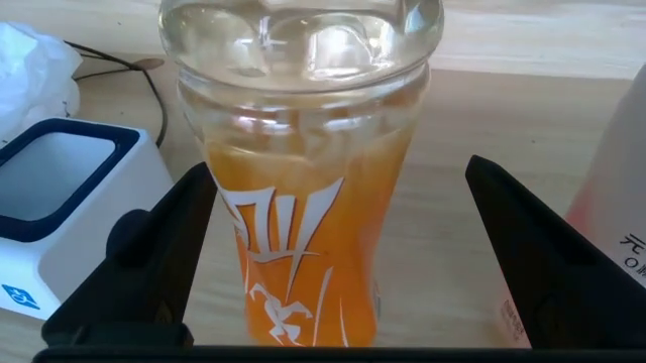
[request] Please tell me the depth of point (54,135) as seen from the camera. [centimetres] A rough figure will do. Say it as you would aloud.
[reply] Twenty-three centimetres
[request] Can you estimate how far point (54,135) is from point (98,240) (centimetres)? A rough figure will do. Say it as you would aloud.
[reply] Nine centimetres
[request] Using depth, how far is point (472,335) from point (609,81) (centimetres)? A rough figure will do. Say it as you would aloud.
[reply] Forty-three centimetres
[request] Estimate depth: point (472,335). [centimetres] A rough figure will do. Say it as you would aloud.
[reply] Twenty centimetres
